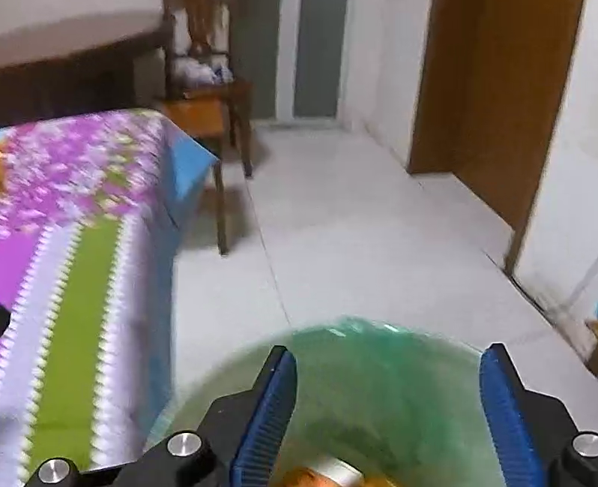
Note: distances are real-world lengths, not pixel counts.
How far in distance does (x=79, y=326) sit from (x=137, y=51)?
126.8 centimetres

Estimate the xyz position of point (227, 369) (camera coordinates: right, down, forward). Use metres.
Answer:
(-0.045, 0.075, 0.269)

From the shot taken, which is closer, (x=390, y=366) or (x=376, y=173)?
(x=390, y=366)

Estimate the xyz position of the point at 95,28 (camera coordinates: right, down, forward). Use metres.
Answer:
(-0.818, -0.802, 1.517)

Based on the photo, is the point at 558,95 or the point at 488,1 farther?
the point at 488,1

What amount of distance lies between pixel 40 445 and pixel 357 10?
8.271 ft

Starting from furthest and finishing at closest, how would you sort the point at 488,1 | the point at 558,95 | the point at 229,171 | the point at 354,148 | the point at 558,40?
the point at 354,148, the point at 229,171, the point at 488,1, the point at 558,40, the point at 558,95

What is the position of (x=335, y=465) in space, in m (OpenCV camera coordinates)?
(0.022, 0.168, 0.321)

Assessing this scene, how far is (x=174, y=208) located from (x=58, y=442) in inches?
16.78

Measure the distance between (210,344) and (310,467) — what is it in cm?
98.0

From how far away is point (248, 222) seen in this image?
1791mm

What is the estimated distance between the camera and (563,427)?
76mm

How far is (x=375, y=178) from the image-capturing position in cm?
214.3

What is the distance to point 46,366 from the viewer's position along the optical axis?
24.9 centimetres

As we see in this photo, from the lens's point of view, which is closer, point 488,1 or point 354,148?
point 488,1

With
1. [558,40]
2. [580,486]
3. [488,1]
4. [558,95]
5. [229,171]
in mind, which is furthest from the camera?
[229,171]

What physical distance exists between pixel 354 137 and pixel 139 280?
2392 mm

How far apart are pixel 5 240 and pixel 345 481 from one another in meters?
0.36

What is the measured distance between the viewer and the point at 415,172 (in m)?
2.19

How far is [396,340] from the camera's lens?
0.29m

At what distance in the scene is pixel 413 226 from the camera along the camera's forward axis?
5.901 feet

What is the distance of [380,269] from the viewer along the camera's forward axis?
155.9 cm

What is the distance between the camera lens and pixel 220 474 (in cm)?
7.5
